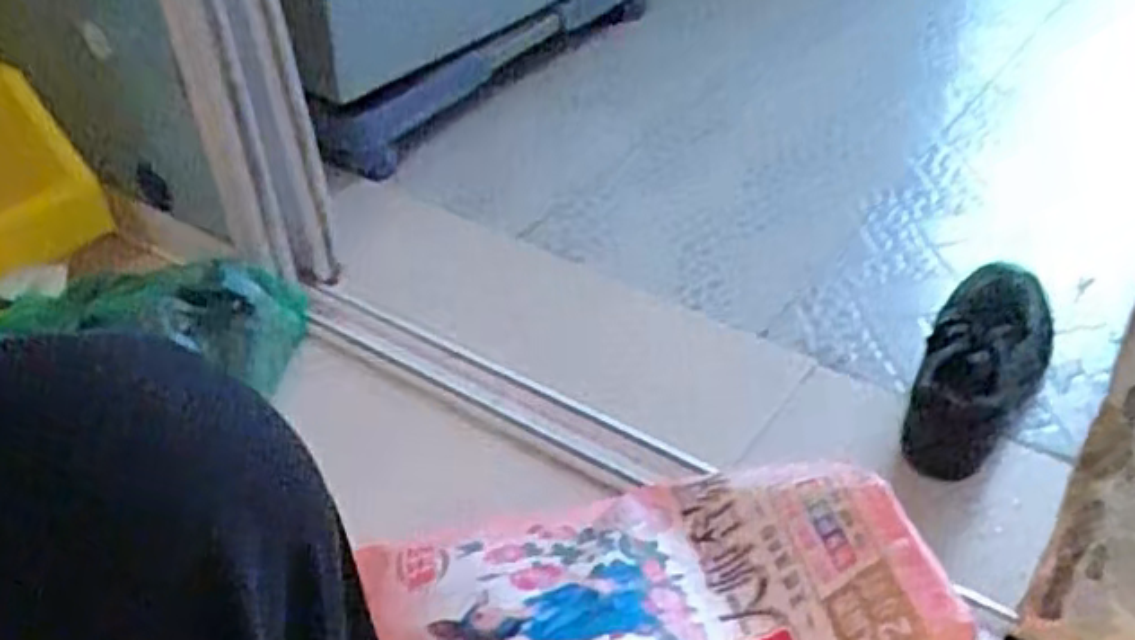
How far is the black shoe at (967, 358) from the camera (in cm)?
91.4
